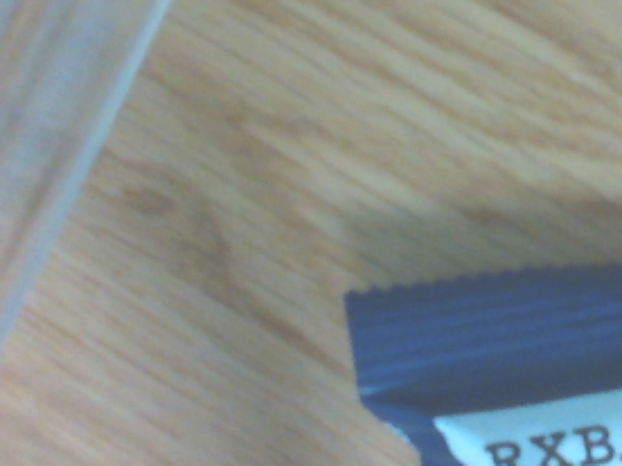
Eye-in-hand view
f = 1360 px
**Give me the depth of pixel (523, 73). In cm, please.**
15.9

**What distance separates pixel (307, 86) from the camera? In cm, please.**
16.1

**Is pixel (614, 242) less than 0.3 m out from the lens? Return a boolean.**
true

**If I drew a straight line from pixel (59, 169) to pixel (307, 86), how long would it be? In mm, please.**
30

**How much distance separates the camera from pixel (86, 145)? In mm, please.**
163

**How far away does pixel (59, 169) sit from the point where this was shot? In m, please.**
0.163

